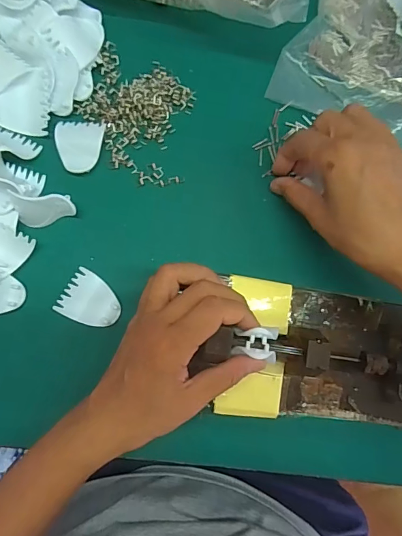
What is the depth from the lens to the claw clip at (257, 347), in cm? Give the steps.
Edges: (231, 352), (275, 352)
Actual size across the view ≈ 3.2 cm
Size in the image = 275 - 231 = 44 px
Focal length ≈ 400 px
Distance from the camera = focal length · actual size / size in the image = 400 · 3.2 / 44 = 29.1 cm
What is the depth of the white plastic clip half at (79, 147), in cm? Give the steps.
Edges: (79, 122), (79, 173)
Actual size across the view ≈ 4.3 cm
Size in the image = 173 - 122 = 51 px
Distance from the camera = focal length · actual size / size in the image = 400 · 4.3 / 51 = 33.7 cm
